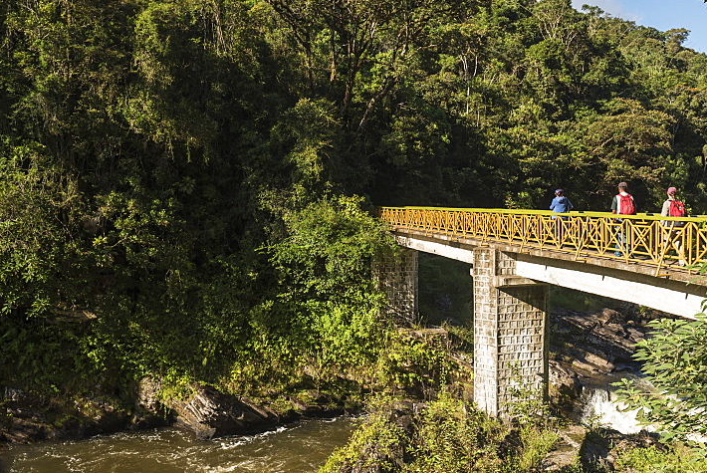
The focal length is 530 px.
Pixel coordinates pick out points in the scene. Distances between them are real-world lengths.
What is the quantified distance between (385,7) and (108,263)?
14228 mm

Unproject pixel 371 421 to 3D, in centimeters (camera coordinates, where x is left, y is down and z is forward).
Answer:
(-46, 438, 1239)

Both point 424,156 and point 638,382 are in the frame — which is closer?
point 638,382

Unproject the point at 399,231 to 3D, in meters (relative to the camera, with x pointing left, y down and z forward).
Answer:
(-1.72, -0.17, 19.14)

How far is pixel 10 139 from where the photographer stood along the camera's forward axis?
54.5ft

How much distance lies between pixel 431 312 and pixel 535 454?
12.8 meters

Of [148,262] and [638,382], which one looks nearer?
[638,382]

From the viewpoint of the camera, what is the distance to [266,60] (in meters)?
22.6

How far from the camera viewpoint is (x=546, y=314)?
46.5ft

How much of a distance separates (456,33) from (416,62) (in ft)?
39.3

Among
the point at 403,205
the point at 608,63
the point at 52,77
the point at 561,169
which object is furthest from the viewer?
the point at 608,63

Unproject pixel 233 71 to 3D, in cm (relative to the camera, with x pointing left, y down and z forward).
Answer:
(454, -637, 2125)

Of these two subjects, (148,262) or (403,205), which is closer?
(148,262)

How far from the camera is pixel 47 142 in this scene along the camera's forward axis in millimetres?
17001

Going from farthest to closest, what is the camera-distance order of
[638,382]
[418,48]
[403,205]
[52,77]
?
[403,205], [418,48], [52,77], [638,382]

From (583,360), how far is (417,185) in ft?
40.2

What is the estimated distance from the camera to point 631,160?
3660 centimetres

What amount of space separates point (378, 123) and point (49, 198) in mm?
15089

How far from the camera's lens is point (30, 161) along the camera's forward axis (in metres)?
16.9

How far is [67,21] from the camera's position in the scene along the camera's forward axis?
58.3ft

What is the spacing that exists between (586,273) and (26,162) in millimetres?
16064

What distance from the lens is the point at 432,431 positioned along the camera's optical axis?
1125 cm

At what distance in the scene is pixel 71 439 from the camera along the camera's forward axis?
15.2 metres
